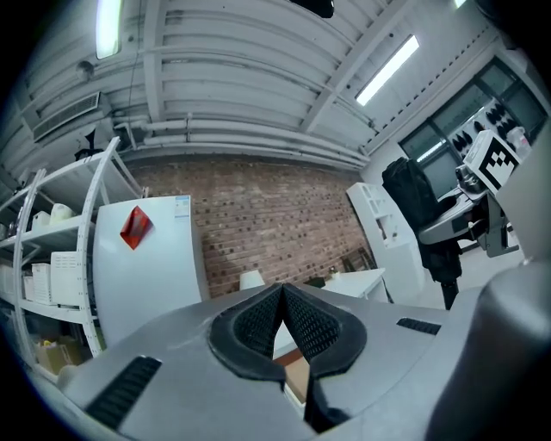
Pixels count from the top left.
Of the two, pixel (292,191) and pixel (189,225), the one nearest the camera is pixel (189,225).
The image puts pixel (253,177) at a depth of 1.5m.
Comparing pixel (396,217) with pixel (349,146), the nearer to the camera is pixel (396,217).
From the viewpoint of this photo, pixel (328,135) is 2.0m away.
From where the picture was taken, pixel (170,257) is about 0.4m away.
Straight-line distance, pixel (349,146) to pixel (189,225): 3.1m.
